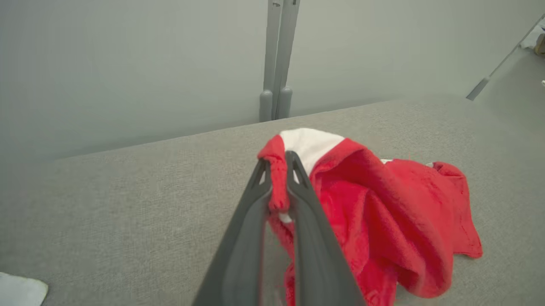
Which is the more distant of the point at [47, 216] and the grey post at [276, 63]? the grey post at [276, 63]
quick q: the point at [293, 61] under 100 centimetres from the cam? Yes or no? yes
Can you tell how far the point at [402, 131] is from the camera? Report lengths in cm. around 38.4 centimetres
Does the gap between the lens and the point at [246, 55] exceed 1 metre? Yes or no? no
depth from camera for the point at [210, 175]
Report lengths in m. around 0.275 metres
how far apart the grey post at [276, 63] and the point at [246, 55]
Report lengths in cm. around 9.2 centimetres
